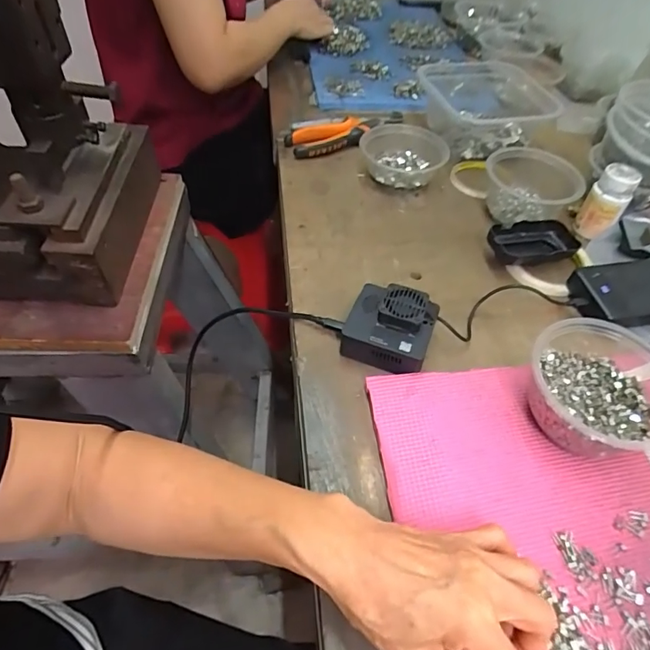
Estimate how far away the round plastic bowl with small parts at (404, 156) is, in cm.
62.3
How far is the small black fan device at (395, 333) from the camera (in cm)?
43.1
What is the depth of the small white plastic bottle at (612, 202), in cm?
55.0
